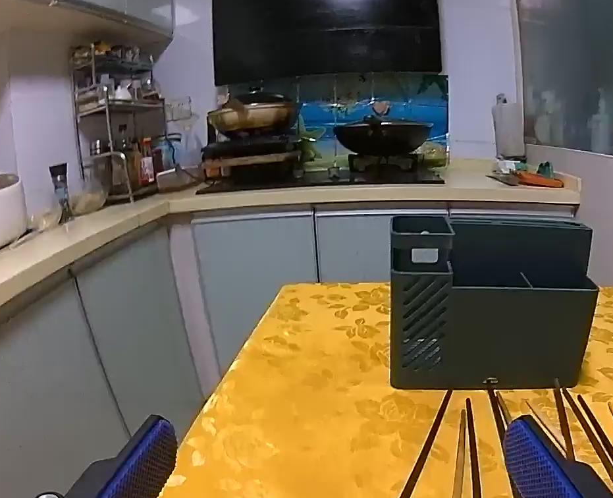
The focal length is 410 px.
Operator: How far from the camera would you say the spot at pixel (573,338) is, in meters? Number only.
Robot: 0.333
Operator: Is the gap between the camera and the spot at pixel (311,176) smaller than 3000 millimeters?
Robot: yes
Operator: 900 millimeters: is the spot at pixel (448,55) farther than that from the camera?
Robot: yes
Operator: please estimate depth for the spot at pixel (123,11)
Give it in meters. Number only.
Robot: 1.174
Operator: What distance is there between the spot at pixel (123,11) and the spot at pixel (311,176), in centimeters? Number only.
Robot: 93.9
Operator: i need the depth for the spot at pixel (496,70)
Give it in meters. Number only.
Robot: 1.404
